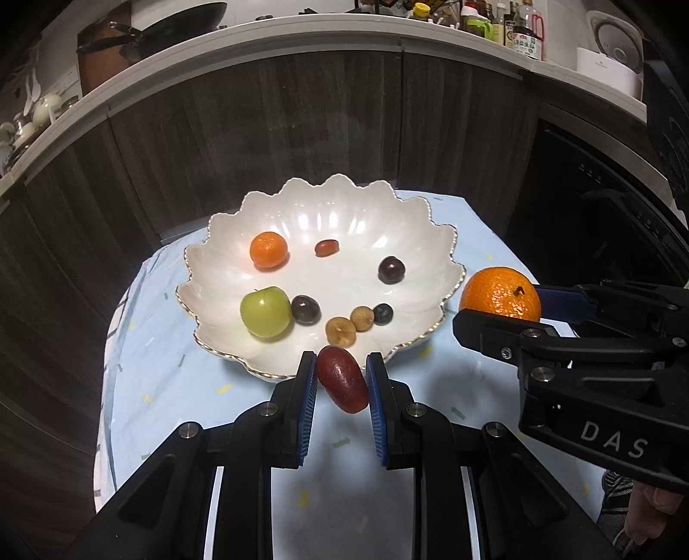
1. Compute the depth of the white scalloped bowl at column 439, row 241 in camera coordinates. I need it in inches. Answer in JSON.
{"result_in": 10.4}
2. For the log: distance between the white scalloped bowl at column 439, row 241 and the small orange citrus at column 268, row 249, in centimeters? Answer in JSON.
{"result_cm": 19.0}
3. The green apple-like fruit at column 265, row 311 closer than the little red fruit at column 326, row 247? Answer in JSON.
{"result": true}
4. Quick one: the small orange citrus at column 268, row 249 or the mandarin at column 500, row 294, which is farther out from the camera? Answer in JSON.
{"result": "small orange citrus"}
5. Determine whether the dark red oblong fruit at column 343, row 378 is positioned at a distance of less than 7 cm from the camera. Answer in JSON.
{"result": false}
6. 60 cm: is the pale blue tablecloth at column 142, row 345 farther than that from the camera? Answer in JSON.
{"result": false}
